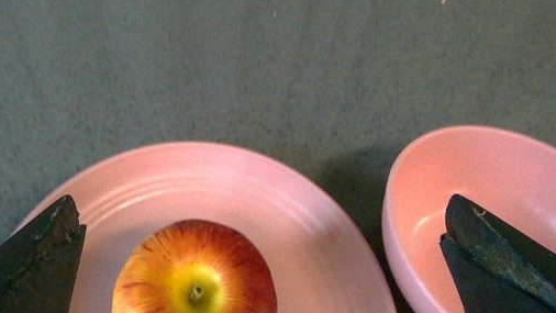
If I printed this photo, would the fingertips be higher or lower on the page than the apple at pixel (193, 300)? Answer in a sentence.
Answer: In the photo, the fingertips appear higher than the apple at pixel (193, 300).
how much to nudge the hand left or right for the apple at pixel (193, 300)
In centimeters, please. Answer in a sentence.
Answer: To line the gripper up with the apple at pixel (193, 300), it needs to move 1.7 cm to the left.
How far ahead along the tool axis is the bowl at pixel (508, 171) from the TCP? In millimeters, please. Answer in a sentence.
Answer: Only counting the approach direction, the bowl at pixel (508, 171) is forward of the fingertip plane by 126 mm.
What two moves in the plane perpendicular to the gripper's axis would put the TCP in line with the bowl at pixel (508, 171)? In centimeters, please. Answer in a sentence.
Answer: Aligning the claw with the bowl at pixel (508, 171) in the gripper's frame takes 16.5 cm to the right and 9.0 cm down.
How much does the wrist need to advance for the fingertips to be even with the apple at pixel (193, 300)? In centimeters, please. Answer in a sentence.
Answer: Looking down the gripper's axis, the fingertips are behind the apple at pixel (193, 300) by 3.3 cm.
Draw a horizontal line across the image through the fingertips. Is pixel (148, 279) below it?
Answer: Yes.
